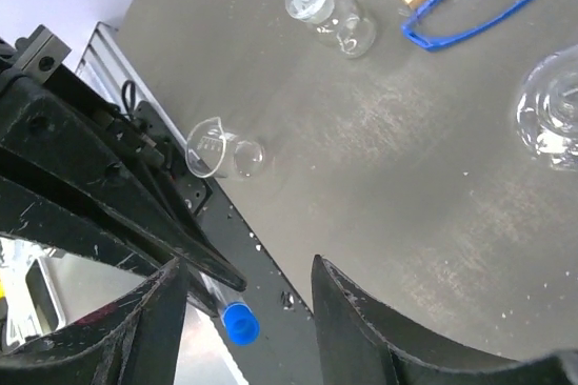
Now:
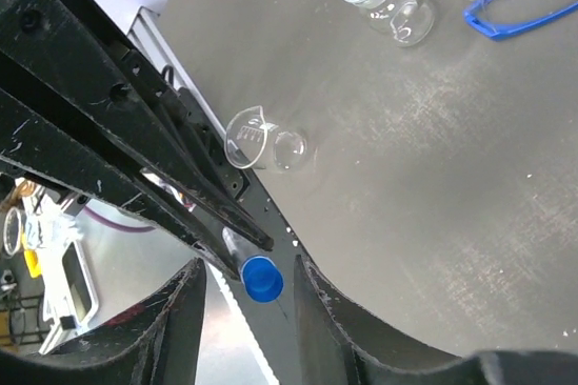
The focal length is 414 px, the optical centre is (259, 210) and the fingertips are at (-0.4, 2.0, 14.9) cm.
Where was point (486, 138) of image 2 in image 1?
[427, 140]
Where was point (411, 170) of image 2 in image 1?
[362, 173]
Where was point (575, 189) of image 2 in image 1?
[504, 184]
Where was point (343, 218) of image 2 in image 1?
[302, 220]
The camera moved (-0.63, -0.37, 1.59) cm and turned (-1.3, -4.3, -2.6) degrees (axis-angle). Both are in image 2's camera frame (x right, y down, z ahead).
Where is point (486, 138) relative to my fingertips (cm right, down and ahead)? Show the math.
Match in image 1: (427, 140)
Lens distortion: small, but there's too little parallax to triangulate reliably
Depth ≈ 31.7 cm
Right of the camera ≈ 17.6 cm
Down from the camera ≈ -5.6 cm
Offset = (right, down, depth) − fingertips = (17.6, -5.6, 31.7) − (-0.4, 2.0, 14.9) = (18.0, -7.6, 16.8) cm
If I closed now, would that point be between the fingertips? no
